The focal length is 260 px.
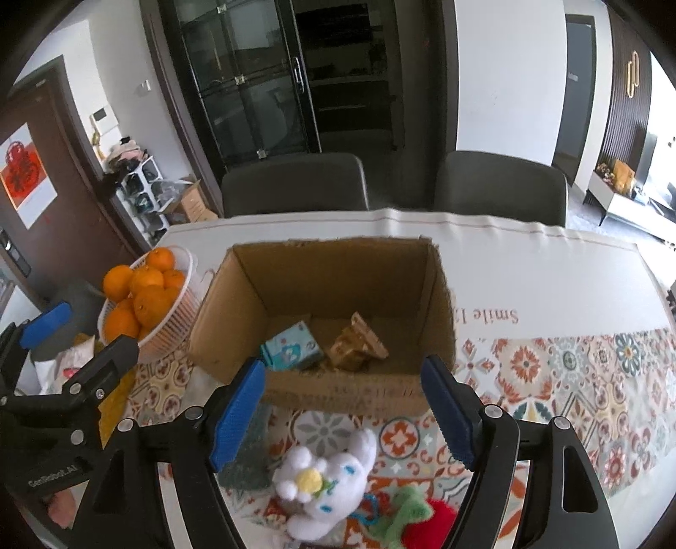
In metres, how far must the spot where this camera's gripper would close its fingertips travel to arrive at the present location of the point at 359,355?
0.191

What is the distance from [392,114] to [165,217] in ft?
5.323

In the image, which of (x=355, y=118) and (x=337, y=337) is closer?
(x=337, y=337)

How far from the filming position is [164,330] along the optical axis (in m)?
0.344

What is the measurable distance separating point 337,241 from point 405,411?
0.194 meters

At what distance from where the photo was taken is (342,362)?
0.314 metres

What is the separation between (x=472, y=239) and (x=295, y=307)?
0.355 m

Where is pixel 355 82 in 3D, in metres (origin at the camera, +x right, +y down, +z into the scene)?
(0.159, -2.339, 2.231)

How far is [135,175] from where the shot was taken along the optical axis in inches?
45.68

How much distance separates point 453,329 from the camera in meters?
0.184

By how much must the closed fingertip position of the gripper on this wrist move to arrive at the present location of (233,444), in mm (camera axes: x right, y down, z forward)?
(-39, 18, -54)

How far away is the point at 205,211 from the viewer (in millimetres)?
1581

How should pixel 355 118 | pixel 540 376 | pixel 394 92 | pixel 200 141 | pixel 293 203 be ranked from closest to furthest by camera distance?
pixel 540 376 → pixel 293 203 → pixel 394 92 → pixel 200 141 → pixel 355 118

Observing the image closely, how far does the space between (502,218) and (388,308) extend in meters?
0.367

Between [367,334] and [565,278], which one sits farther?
[565,278]

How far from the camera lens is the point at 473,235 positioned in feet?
1.518

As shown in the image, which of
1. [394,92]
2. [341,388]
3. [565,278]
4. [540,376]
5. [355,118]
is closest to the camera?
[341,388]

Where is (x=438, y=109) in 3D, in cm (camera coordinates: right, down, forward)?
(52.1, -97.9, 108.5)

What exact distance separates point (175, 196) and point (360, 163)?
142.3cm

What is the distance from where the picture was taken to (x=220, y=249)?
0.539m

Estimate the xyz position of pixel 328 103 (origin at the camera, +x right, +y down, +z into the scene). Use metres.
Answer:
(-0.161, -2.201, 2.485)

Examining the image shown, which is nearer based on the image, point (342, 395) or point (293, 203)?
point (342, 395)

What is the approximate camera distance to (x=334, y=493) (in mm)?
195

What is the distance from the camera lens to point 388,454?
0.846 ft

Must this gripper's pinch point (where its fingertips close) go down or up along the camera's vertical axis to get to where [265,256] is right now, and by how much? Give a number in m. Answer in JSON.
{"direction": "up", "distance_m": 0.076}

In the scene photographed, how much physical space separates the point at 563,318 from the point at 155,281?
69.8cm

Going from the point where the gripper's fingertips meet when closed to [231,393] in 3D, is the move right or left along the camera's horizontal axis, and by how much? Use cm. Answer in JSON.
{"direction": "left", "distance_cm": 4.3}
